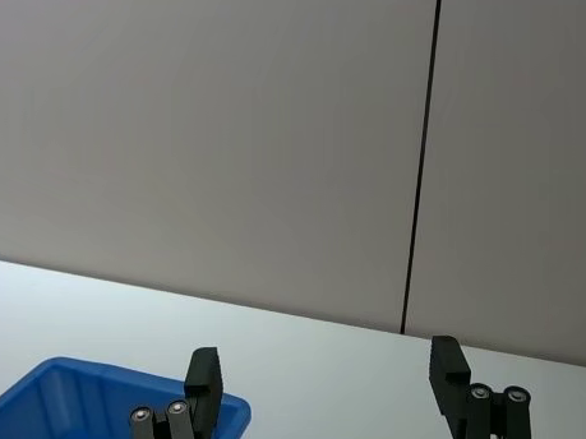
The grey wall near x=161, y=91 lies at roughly 22.4 inches from the camera.
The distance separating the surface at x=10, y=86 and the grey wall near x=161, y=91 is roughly 8.4 inches.
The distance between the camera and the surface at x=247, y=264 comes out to 24.2 inches.
